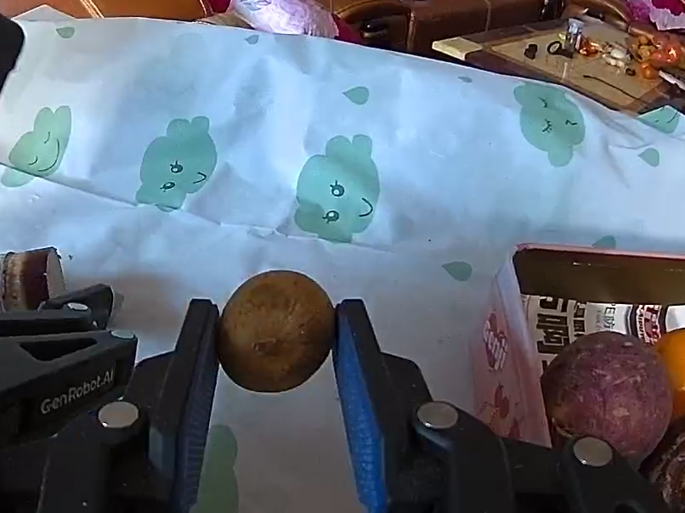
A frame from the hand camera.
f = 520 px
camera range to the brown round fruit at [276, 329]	10.7 centimetres.
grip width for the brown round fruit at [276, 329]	2.5 centimetres.
